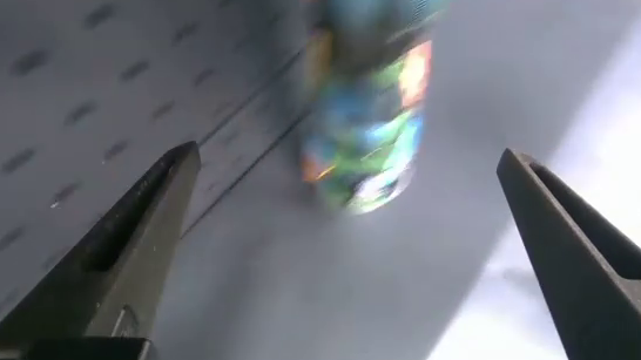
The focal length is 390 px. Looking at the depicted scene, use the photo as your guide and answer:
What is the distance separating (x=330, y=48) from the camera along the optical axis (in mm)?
140

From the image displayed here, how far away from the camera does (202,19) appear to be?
15.1 centimetres

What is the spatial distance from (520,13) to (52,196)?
0.361 m

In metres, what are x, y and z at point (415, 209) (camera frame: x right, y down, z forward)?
(0.060, 0.018, 0.242)

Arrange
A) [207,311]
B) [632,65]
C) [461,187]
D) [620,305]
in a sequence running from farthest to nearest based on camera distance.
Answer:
[632,65]
[461,187]
[207,311]
[620,305]

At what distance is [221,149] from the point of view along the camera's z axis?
0.697ft

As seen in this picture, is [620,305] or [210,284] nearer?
[620,305]

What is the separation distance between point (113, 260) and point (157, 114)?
0.092 metres

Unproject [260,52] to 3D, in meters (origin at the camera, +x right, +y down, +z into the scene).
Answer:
(-0.030, -0.064, 0.191)

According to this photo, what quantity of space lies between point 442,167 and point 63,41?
215 millimetres

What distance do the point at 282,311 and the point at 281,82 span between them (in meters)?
0.130

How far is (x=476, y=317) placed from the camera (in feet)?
0.701

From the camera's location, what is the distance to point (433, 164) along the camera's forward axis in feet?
0.841

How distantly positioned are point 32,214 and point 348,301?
0.155 m

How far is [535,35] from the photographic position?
316 millimetres

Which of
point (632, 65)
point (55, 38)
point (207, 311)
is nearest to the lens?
point (55, 38)

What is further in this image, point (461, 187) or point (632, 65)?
point (632, 65)

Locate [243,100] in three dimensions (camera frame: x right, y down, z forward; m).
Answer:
(-0.040, -0.042, 0.203)

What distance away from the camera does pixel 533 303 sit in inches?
8.57

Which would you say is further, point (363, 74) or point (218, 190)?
point (218, 190)

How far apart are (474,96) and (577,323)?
0.739 ft

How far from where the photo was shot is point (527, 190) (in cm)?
10.8

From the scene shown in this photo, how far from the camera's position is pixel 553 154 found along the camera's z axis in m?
0.263
